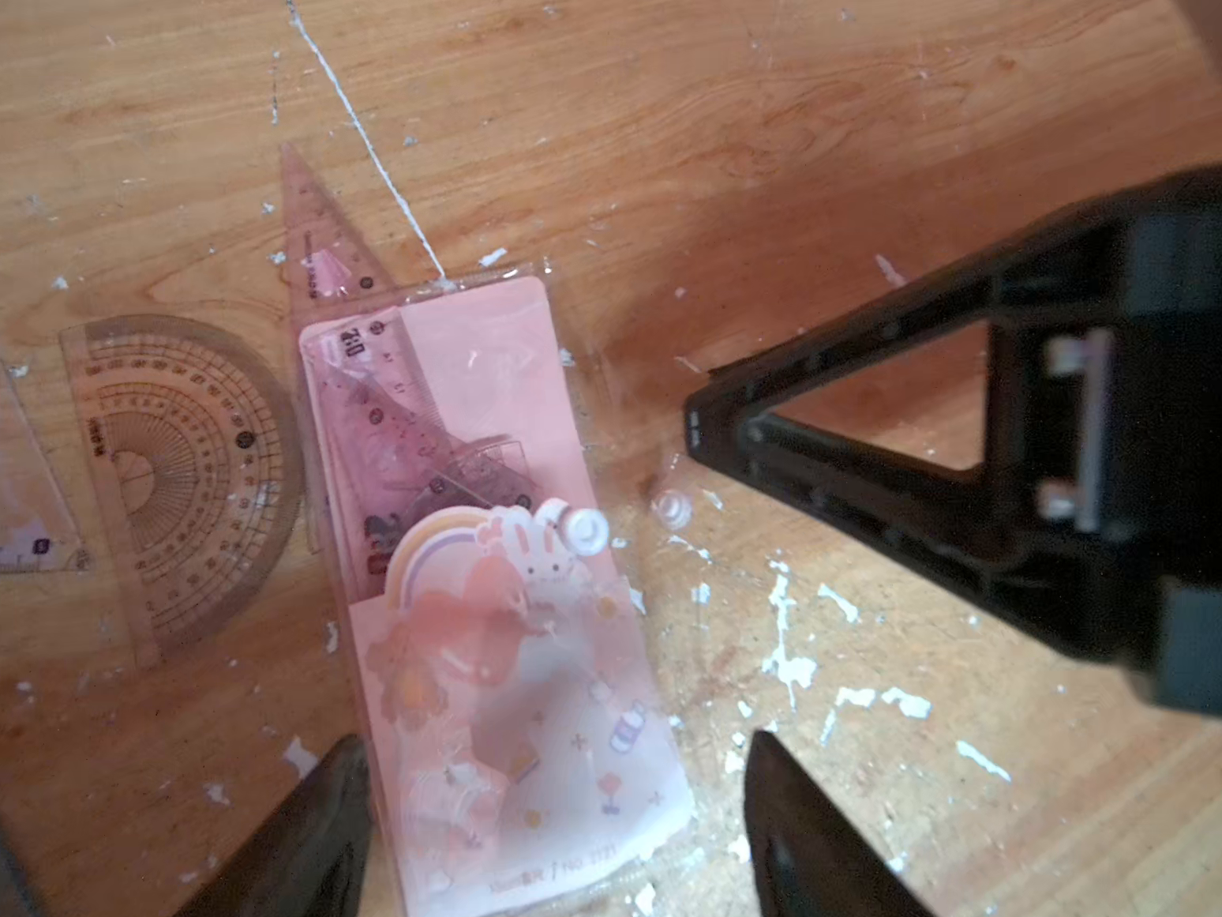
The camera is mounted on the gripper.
The picture puts the pink ruler set pouch at a depth of 14.2 cm.
The actual length of the protractor near 183,406 is close to 9.1 cm.
The camera depth at the protractor near 183,406 is 16.2 cm.
